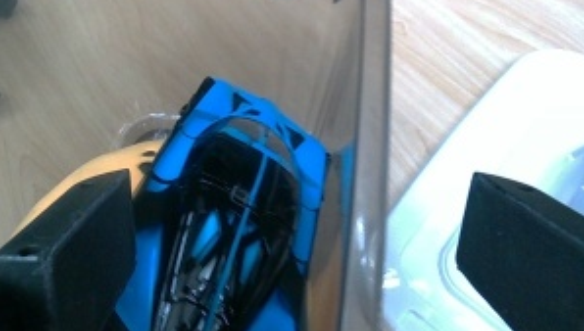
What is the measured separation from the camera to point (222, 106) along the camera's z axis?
0.559ft

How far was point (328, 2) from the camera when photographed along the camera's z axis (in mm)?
201

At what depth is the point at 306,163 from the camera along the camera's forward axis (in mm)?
164

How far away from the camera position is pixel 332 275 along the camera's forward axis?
118 mm

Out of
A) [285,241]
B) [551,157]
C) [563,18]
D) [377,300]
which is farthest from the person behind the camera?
[563,18]

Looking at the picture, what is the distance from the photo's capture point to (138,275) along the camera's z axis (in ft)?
0.308

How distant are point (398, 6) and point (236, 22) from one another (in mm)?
130

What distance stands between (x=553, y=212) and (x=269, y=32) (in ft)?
0.911

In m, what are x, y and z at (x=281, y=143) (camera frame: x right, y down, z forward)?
(-0.005, -0.008, 0.163)

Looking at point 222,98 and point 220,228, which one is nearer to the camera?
point 220,228

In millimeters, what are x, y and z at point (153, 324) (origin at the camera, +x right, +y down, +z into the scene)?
(-33, 37, 97)

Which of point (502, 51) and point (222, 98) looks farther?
point (502, 51)

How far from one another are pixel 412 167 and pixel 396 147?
0.016 metres

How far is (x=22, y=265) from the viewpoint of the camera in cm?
5.9

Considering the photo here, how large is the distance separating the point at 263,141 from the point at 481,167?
179 mm

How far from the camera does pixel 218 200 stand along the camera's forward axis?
13.0 centimetres

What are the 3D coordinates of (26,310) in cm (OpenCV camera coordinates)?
(-4.0, 2.2, 6.1)

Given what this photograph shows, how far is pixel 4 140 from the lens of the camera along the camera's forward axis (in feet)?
0.893

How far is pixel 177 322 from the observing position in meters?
0.108

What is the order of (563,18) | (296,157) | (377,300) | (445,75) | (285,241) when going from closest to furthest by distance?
(377,300)
(285,241)
(296,157)
(445,75)
(563,18)

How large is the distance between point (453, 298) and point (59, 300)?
0.221 m

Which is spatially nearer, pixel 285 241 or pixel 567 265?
pixel 567 265

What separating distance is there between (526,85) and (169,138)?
270 mm
